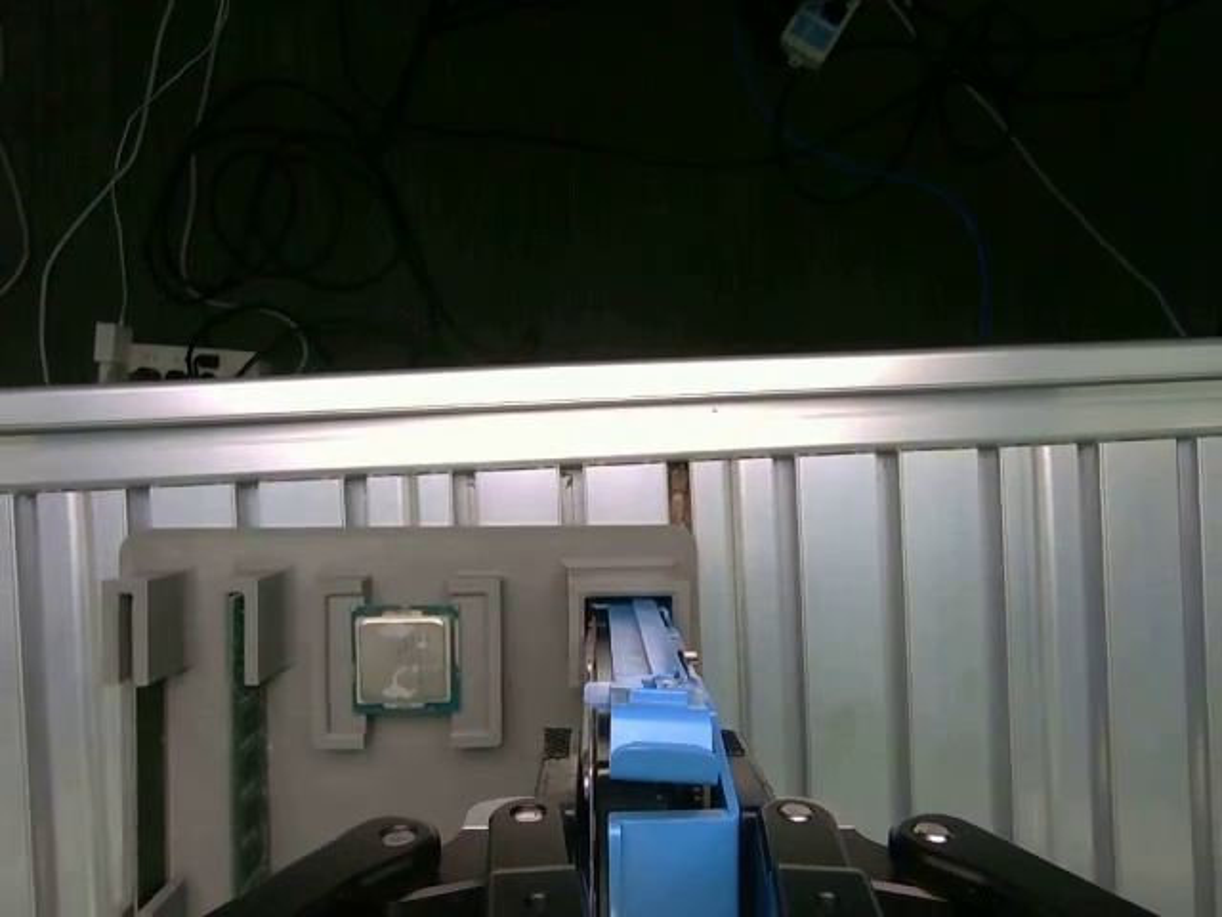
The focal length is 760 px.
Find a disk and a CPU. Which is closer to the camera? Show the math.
Disk: at (661, 767), depth ≈ 12.4 cm
CPU: at (403, 661), depth ≈ 25.9 cm
Comparison: 12.4 < 25.9
Closer to the camera: disk
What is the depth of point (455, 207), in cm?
109.8
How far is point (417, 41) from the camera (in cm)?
109.1
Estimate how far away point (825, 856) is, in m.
0.10
